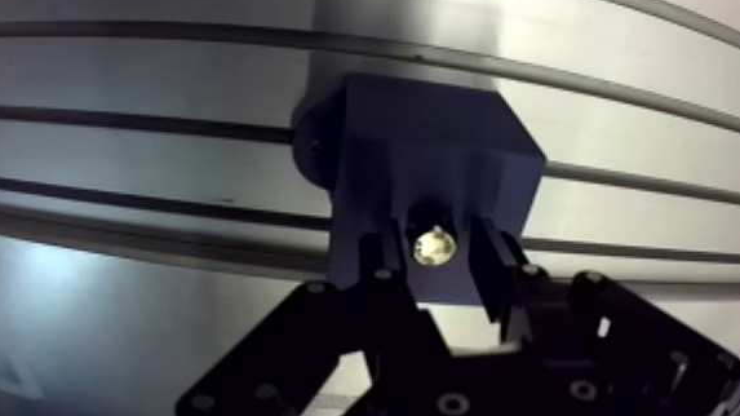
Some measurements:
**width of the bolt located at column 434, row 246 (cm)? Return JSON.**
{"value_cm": 1.5}

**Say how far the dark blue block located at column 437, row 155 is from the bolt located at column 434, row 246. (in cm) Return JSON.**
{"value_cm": 3.2}

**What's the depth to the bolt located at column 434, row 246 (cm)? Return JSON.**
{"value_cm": 17.4}

